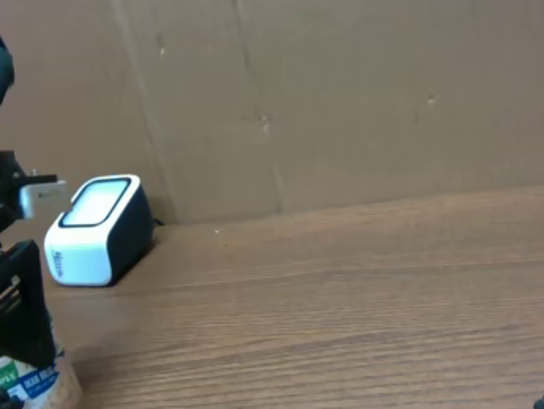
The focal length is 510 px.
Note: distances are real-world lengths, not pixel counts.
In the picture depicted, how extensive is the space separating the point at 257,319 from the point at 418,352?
0.484 ft

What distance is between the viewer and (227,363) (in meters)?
0.405

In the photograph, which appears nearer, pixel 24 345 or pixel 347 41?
pixel 24 345

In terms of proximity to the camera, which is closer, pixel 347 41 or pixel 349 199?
pixel 347 41

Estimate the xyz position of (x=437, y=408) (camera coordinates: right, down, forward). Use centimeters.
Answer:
(10.6, 13.0, 31.7)

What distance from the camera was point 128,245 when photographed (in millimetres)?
597

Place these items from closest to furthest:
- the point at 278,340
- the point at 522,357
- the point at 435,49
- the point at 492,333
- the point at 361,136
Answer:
the point at 522,357 < the point at 492,333 < the point at 278,340 < the point at 435,49 < the point at 361,136

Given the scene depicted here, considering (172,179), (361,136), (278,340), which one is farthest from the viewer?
(172,179)

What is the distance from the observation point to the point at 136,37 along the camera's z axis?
2.014 ft

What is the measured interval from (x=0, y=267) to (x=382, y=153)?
43.3 cm

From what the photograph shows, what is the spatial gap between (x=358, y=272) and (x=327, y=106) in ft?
0.688

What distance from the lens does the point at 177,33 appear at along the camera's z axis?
601 mm

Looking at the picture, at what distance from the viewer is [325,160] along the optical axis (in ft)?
2.048

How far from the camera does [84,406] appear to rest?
15.51 inches

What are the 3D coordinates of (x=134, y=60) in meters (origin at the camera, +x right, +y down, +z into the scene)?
(-0.164, -0.172, 0.626)

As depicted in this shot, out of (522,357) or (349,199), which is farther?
(349,199)

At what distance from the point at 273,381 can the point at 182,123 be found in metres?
0.375

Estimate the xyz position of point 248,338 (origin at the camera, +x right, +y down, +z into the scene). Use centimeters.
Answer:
(-2.0, 11.3, 42.8)

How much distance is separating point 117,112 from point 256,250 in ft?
0.844

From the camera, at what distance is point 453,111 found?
569 millimetres

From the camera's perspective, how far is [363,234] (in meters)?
0.556

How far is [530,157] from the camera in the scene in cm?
56.9

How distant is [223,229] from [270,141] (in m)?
0.126
